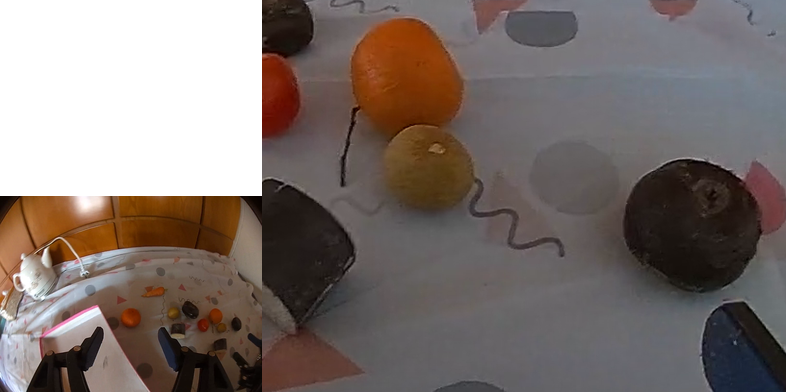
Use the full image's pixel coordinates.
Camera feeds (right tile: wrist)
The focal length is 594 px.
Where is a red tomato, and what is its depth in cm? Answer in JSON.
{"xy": [264, 94], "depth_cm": 19.3}
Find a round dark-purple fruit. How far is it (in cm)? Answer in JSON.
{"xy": [692, 226], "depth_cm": 15.7}
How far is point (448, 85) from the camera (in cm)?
19.2
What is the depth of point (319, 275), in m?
0.14
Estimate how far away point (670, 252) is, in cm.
15.6
